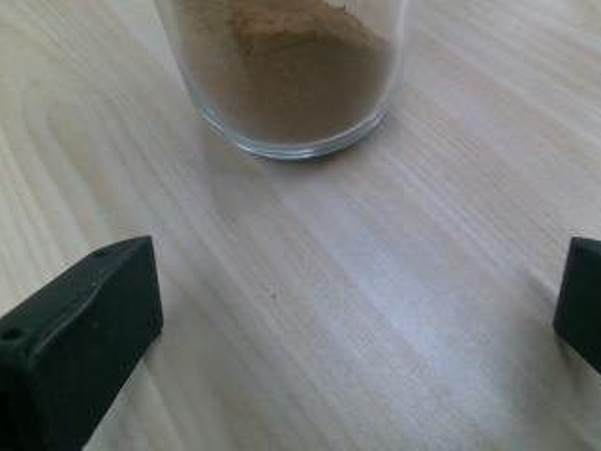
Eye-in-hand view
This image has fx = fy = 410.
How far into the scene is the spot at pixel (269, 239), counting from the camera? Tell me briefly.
About 14.3 cm from the camera.
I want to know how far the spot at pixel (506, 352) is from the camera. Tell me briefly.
Somewhere near 12.4 cm.
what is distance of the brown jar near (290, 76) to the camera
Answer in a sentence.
It's about 12.0 cm away.
